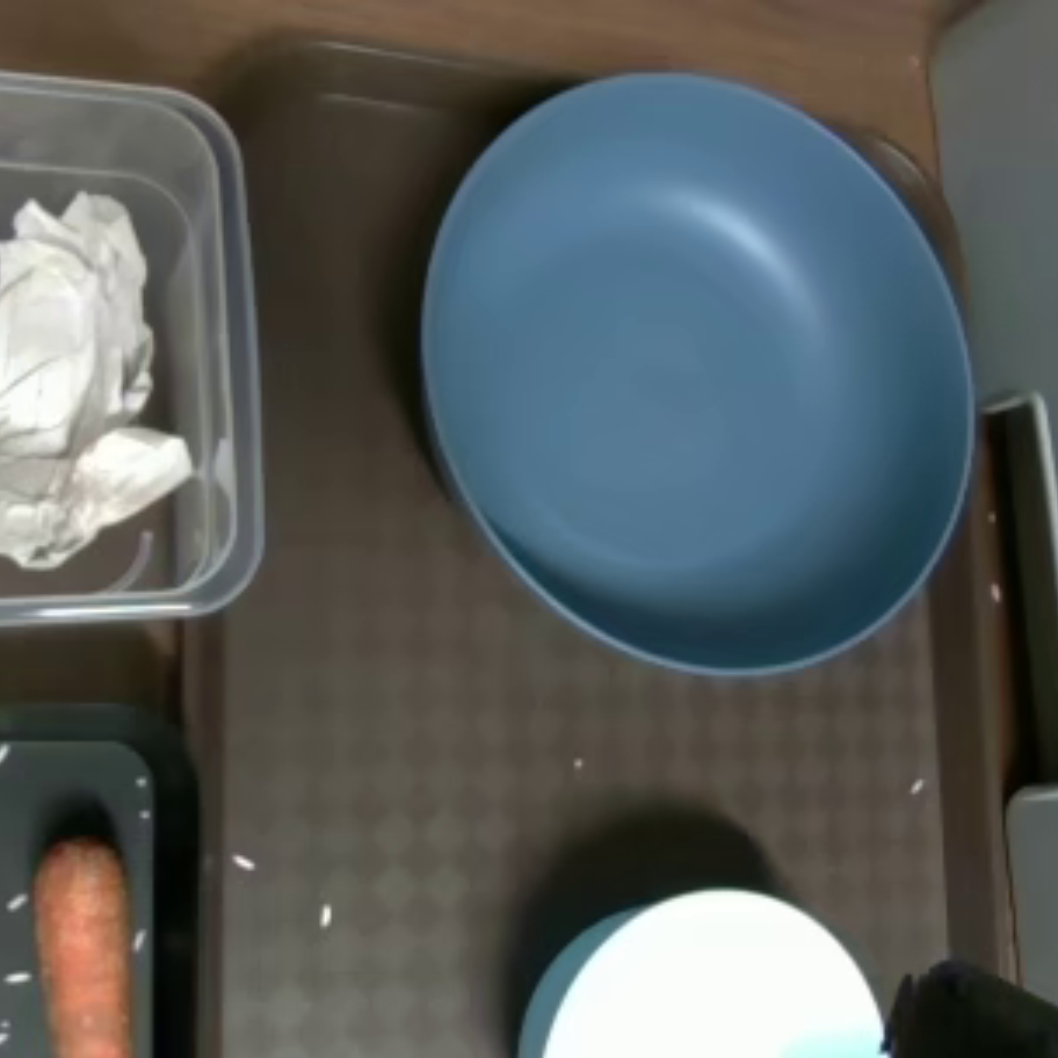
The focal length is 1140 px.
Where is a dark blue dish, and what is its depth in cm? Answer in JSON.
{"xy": [701, 415], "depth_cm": 42.1}
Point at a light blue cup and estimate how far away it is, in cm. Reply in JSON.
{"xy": [701, 1028], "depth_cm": 39.1}
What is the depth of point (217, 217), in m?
0.30
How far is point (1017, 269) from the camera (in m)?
0.43
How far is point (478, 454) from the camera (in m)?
0.39
